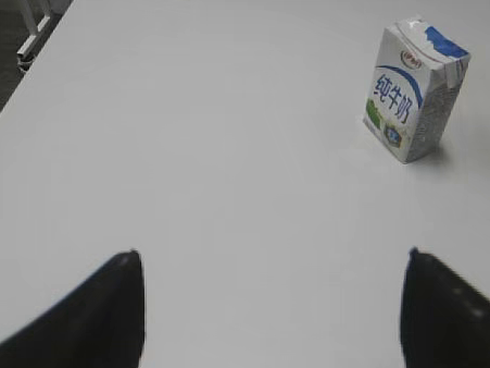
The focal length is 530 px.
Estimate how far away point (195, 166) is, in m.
0.47
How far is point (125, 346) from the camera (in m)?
0.11
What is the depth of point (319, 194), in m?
0.45
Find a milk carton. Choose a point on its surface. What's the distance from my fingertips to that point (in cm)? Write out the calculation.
Where the fingertips would meet: pixel (272, 295), depth ≈ 12.0 cm
Milk carton: pixel (419, 65), depth ≈ 42.1 cm
Forward = object depth - fingertip depth = 42.1 - 12.0 = 30.1 cm
Right of the fingertips ≈ 12.1 cm
Down from the fingertips ≈ -10.0 cm
Straight-line distance = √(forward² + right² + down²) = √(30.1² + 12.1² + (-10.0)²) = 33.9 cm
